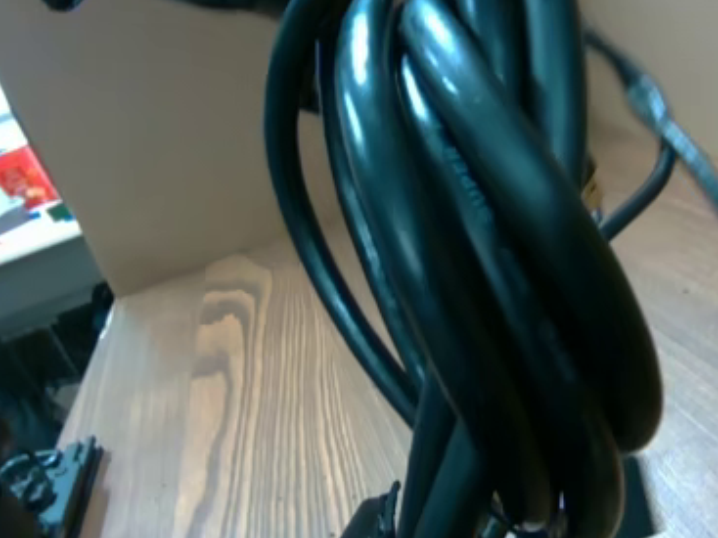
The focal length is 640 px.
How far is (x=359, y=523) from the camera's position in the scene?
82 millimetres

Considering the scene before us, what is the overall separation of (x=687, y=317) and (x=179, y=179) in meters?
0.700

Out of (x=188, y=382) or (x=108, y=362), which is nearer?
(x=188, y=382)

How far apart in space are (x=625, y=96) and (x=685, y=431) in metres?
0.604

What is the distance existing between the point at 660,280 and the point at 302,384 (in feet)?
1.118

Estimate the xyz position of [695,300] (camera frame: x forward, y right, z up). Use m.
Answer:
(0.504, 0.281, -0.026)

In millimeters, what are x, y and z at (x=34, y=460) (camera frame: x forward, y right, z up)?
(548, -270, -161)

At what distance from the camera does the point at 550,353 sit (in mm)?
65

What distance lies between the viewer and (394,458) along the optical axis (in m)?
0.465

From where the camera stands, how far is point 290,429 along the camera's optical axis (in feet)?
1.785

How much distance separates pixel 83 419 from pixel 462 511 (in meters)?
0.698

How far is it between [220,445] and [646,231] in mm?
465

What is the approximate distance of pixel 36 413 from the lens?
7.642ft

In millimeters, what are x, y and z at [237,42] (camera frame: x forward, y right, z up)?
(875, -158, 301)

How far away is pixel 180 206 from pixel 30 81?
238mm

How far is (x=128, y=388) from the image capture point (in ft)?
2.345

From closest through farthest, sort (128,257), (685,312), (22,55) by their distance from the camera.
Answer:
(685,312)
(22,55)
(128,257)

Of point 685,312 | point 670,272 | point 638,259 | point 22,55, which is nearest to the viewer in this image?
point 685,312

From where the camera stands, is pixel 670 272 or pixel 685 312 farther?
pixel 670 272

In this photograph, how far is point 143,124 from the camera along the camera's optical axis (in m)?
0.898

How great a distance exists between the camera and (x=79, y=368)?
2368mm

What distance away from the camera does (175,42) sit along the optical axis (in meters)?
0.866

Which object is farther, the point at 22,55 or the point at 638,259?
the point at 22,55
